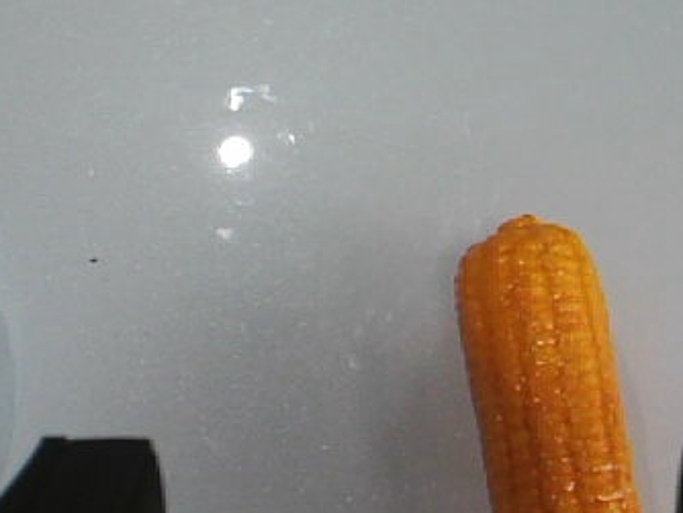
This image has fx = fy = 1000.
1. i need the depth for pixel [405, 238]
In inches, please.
roughly 13.5 inches
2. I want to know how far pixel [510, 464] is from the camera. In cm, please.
roughly 27.2 centimeters
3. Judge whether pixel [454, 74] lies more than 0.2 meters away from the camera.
yes
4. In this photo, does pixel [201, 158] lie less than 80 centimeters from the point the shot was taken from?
yes
